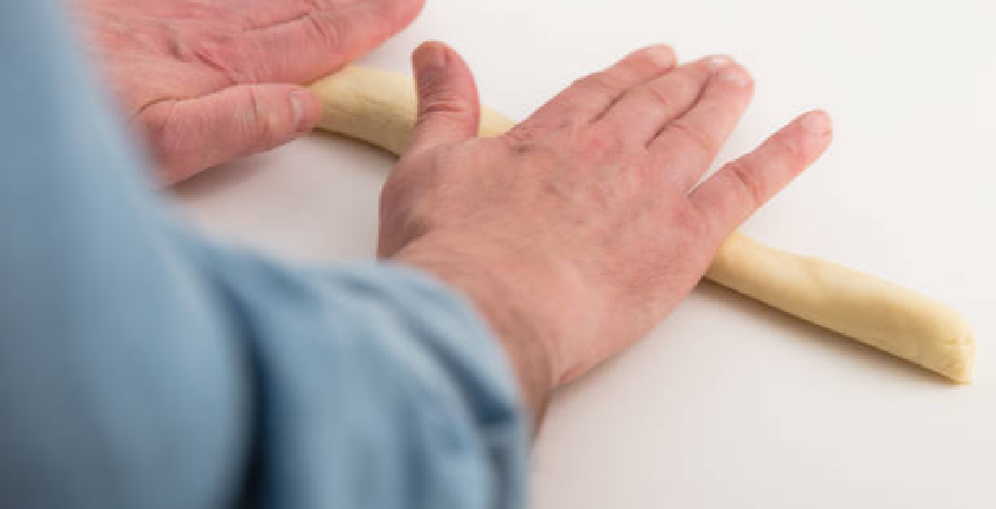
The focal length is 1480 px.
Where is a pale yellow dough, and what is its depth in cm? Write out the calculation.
Location: (738, 257)
Edge pixels: (313, 87), (972, 355)
Size in pixels = √((972 - 313)² + (355 - 87)²) = 711 px
Actual size ≈ 27.0 cm
Depth = focal length · actual size / size in pixels = 1480 · 27.0 / 711 = 56.2 cm
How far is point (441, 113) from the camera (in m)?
0.58
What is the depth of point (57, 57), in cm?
31.8
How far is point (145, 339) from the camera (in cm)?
33.1
